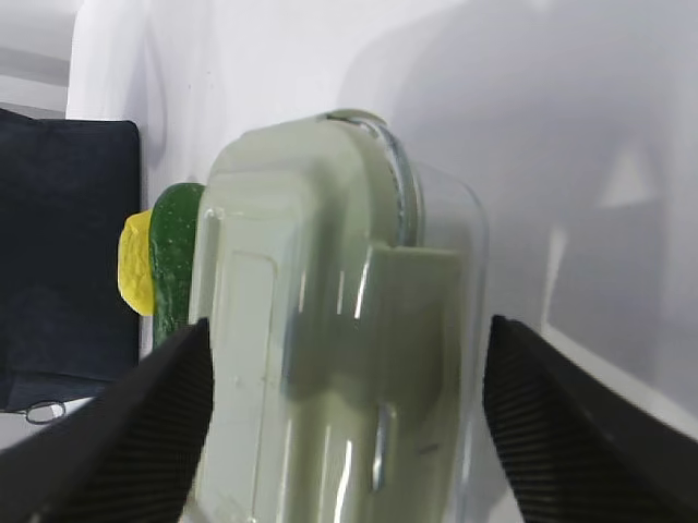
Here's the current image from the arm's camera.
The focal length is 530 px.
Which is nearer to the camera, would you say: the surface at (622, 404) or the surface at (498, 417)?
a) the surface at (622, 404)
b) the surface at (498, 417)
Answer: a) the surface at (622, 404)
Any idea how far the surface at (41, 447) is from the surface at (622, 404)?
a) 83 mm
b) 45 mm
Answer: a) 83 mm
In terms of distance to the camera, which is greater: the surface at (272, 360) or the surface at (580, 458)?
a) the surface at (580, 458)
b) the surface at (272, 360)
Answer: b) the surface at (272, 360)
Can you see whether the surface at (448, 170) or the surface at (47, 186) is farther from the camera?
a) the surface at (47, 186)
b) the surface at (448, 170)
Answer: a) the surface at (47, 186)
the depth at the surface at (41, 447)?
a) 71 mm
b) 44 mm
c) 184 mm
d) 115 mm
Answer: a) 71 mm
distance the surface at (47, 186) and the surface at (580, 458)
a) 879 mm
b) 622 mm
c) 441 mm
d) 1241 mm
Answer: c) 441 mm
